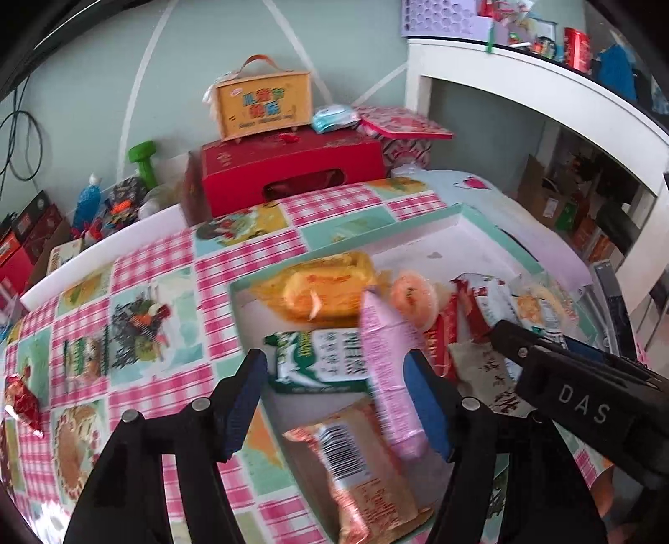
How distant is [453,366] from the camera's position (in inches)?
6.77

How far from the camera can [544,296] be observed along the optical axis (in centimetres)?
16.6

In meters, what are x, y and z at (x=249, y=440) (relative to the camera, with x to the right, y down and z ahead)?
(-0.060, 0.110, 0.154)

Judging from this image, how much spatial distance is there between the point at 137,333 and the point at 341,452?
228 millimetres

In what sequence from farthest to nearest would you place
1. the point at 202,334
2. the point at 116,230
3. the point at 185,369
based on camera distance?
the point at 116,230, the point at 202,334, the point at 185,369

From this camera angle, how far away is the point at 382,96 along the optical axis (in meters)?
0.583

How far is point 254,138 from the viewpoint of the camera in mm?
464

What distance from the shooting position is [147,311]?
0.724 feet

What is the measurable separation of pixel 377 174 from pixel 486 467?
49.5 centimetres

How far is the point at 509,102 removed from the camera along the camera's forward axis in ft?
2.364

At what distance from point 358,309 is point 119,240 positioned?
0.348 meters

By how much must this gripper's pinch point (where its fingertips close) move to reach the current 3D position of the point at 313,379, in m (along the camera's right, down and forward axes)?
(-0.013, 0.024, 0.028)

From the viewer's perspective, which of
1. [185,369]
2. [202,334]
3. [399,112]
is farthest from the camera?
[399,112]

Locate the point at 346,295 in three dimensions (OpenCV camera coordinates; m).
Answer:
(0.010, 0.005, 0.187)

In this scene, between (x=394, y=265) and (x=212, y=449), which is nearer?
(x=212, y=449)

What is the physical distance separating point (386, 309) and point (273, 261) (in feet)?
0.500

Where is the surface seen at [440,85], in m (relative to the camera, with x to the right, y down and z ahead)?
(0.351, -0.662, 0.594)

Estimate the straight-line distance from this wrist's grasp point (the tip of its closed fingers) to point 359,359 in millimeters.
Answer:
43

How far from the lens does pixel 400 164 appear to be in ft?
1.787

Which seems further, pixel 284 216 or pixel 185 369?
pixel 284 216

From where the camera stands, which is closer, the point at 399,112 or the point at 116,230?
the point at 116,230

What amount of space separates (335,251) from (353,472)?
18.9 cm

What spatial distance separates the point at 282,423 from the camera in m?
0.163

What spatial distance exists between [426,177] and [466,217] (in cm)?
14.6

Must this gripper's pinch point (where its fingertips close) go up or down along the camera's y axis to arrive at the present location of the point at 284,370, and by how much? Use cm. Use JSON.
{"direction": "down", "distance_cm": 2.0}

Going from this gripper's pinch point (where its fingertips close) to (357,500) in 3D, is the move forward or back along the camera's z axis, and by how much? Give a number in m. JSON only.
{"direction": "back", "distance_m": 0.034}

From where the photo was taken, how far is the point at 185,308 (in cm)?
22.7
